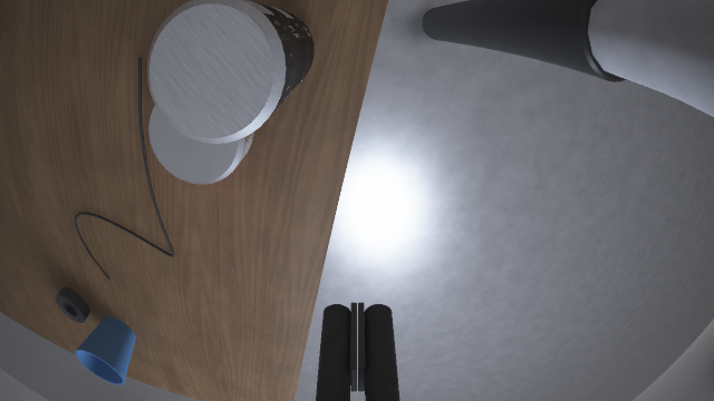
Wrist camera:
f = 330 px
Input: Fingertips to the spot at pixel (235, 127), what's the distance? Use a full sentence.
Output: Measured from the fingertips, the spot at pixel (235, 127) is 0.090 m away.
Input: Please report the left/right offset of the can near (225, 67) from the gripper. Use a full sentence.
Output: The lateral offset of the can near (225, 67) from the gripper fingertips is 0.053 m to the left.
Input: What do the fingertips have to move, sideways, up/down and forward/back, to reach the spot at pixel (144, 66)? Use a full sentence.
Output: In the end effector's own frame, reaching the spot at pixel (144, 66) takes a move of 0.180 m to the left, 0.067 m up and 0.180 m forward.
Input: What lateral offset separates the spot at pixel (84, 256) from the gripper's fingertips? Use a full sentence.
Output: The off-center distance of the spot at pixel (84, 256) from the gripper centerline is 0.362 m to the left.
